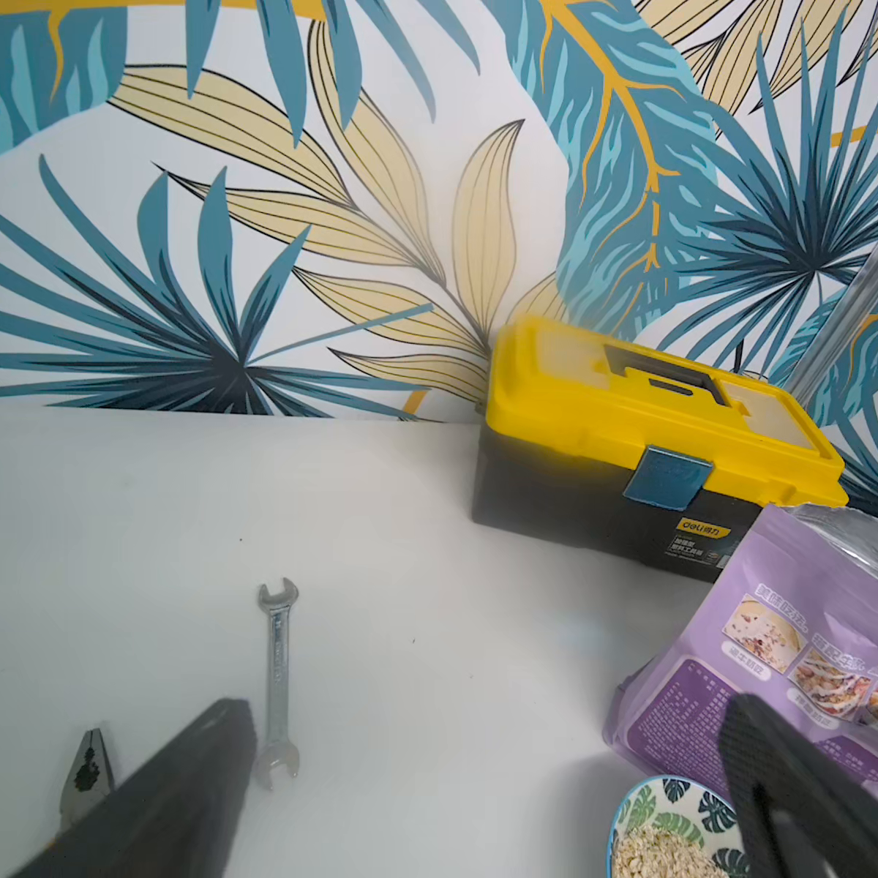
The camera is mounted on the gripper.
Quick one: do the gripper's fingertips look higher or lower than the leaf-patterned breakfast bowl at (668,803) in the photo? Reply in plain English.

The gripper's fingertips are higher in the photo.

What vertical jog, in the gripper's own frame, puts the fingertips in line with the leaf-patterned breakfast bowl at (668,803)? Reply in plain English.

It's 10.5 inches down.

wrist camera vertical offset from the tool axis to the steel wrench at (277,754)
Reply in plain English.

Should be 9.3 inches down.

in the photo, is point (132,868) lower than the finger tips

Yes.

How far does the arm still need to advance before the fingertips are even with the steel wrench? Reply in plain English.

5.5 inches.

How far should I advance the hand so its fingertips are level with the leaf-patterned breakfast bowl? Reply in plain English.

About 5.1 inches along the axis.

